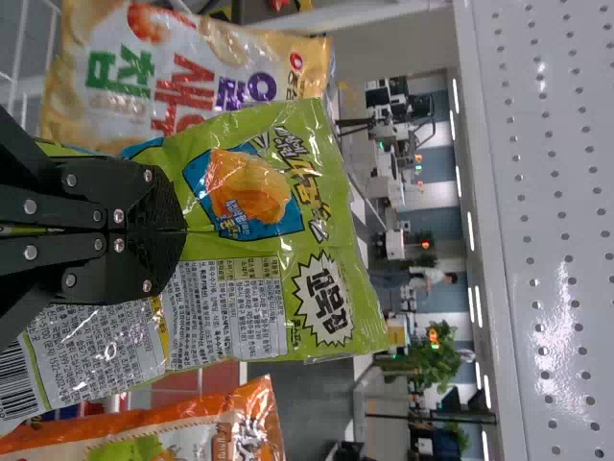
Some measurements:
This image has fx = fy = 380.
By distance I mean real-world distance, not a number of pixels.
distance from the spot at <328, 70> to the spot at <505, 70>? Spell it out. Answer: one hundred sixty-one millimetres
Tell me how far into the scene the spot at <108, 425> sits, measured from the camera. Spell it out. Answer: two hundred seventy millimetres
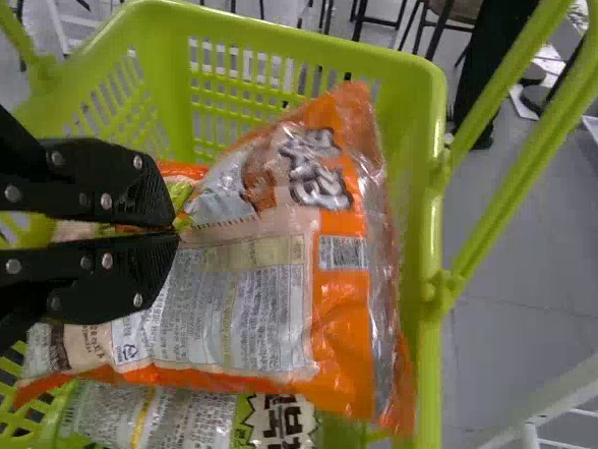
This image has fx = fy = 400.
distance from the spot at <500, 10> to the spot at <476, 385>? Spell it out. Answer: one thousand three hundred thirty-six millimetres
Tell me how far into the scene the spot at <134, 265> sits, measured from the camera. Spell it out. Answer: one hundred fifty millimetres
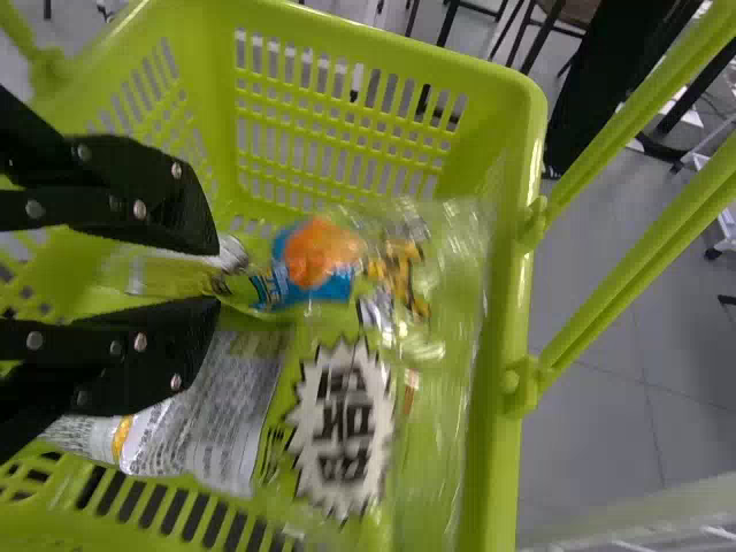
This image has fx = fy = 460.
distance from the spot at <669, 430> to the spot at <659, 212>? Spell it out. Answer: nine hundred sixty-two millimetres
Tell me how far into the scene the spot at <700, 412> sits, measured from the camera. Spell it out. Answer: one thousand two hundred seventy-two millimetres
